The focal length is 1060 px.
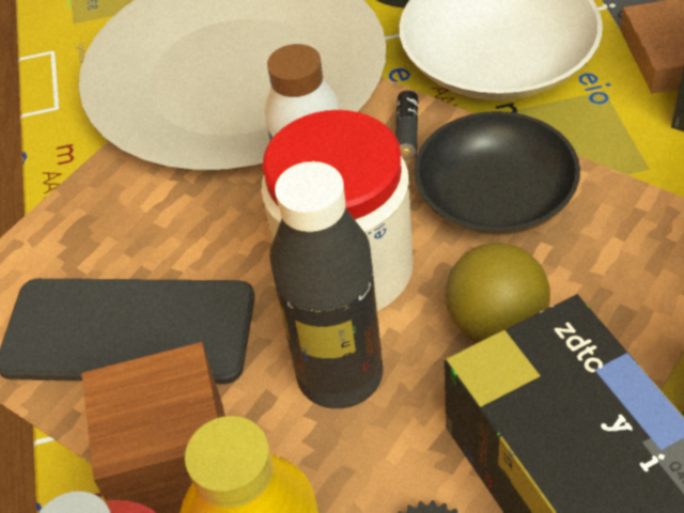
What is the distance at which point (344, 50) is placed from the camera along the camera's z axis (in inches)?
29.15

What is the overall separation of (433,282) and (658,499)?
20.6 centimetres

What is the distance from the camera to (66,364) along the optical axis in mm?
595

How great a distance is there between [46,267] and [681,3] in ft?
1.500

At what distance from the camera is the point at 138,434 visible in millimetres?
501

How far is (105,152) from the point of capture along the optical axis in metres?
0.712

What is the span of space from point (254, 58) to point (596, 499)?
1.387 feet

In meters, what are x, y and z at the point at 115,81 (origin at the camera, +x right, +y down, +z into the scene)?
(-0.157, -0.121, 0.738)

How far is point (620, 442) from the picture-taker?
47.0cm

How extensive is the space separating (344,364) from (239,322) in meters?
0.089

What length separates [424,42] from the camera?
73.4cm

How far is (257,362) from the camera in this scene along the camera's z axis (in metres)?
0.594

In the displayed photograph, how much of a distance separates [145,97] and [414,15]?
0.194 metres

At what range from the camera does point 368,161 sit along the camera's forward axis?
55.0 cm

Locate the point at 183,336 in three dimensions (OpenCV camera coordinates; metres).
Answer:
(-0.090, 0.045, 0.600)

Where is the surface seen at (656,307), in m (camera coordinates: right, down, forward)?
(0.176, 0.028, 0.594)

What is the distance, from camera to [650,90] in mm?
704
